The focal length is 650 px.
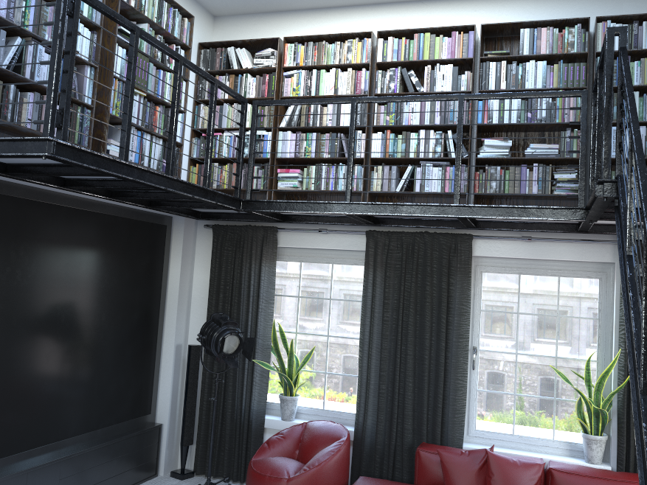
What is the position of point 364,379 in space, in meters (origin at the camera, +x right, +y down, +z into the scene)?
(0.36, 1.21, 5.77)

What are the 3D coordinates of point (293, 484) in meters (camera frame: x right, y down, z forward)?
(-0.22, 1.83, 4.98)

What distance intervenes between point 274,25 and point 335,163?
5.21 ft

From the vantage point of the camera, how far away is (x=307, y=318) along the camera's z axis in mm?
6227

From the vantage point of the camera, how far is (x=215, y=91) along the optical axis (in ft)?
15.8

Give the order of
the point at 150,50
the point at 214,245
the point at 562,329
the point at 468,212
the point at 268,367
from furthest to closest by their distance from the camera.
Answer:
the point at 214,245 > the point at 268,367 > the point at 562,329 > the point at 150,50 > the point at 468,212

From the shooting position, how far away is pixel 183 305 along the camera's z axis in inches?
249

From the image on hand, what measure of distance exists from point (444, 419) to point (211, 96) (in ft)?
10.7

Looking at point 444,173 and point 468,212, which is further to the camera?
point 444,173

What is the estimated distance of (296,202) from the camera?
17.0 ft

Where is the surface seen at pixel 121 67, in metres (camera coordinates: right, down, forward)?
(-1.50, -1.30, 4.80)

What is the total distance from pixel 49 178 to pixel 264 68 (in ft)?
7.93

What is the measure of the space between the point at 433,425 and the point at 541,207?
210cm

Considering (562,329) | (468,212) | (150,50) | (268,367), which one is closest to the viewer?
(468,212)

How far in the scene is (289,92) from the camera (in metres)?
6.02

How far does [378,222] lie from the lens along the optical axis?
587 centimetres

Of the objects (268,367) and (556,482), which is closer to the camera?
(556,482)

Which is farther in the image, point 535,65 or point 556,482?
point 535,65

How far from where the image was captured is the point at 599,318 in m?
5.40

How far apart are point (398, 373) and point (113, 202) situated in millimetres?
2771

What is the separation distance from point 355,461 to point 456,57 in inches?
142

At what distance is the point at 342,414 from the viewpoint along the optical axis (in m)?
6.01

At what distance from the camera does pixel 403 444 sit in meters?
5.58
